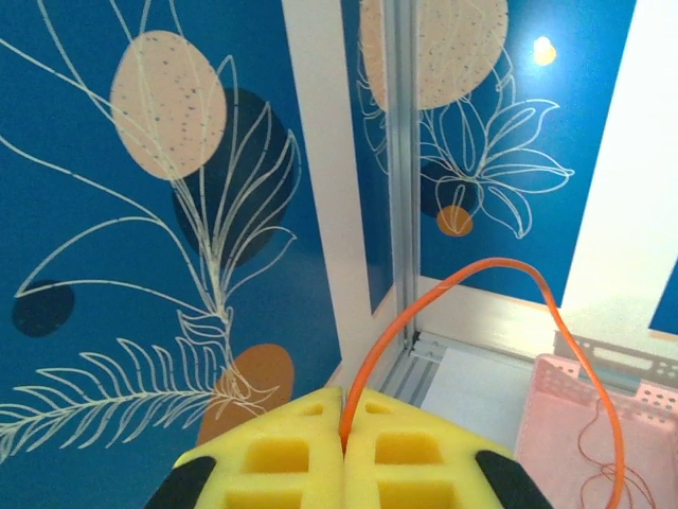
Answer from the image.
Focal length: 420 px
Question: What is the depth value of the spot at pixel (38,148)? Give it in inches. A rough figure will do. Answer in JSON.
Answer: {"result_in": 9}

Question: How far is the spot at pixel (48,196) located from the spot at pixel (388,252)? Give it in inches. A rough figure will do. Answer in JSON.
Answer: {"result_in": 22}

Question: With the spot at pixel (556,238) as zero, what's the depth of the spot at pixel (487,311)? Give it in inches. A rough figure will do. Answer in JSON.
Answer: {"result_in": 6}

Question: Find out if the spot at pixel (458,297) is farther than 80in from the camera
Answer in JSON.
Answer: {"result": false}

